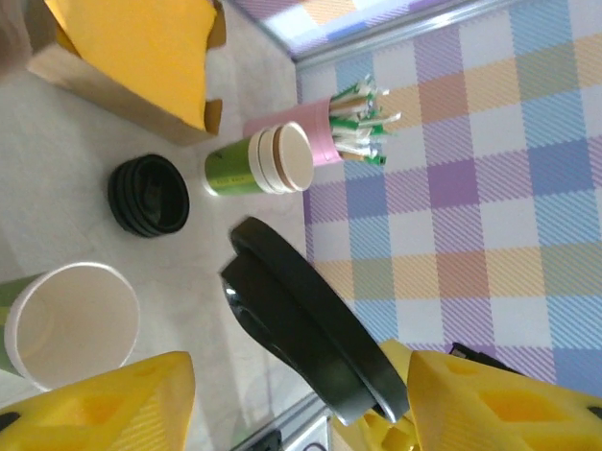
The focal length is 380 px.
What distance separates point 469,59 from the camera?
739 mm

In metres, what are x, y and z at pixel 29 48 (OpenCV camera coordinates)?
(-0.199, -0.130, 0.273)

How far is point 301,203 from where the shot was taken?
31.57 inches

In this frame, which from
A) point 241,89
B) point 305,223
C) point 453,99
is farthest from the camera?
point 305,223

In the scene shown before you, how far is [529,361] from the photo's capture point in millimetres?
663

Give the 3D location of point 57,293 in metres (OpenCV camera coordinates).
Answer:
(-0.209, 0.058, 0.318)

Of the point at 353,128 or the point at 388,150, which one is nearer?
the point at 353,128

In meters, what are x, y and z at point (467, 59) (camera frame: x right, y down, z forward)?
(0.326, -0.326, 0.741)

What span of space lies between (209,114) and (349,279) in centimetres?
47.7

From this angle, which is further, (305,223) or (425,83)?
(305,223)

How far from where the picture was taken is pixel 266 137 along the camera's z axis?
470mm

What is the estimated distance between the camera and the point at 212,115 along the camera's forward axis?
495 mm

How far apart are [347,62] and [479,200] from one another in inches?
16.63

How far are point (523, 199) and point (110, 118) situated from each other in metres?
0.673

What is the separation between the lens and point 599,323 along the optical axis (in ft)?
2.041

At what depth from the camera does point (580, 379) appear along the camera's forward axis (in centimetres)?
63.1

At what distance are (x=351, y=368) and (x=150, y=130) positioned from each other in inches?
17.04

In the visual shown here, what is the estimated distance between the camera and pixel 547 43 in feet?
2.229

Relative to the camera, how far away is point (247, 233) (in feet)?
0.376

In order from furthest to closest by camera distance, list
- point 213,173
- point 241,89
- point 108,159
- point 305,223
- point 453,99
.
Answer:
point 305,223
point 453,99
point 241,89
point 213,173
point 108,159

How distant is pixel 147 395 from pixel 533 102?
0.804m

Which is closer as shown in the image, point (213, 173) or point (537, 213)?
point (213, 173)

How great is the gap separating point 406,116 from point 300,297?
76.2 centimetres
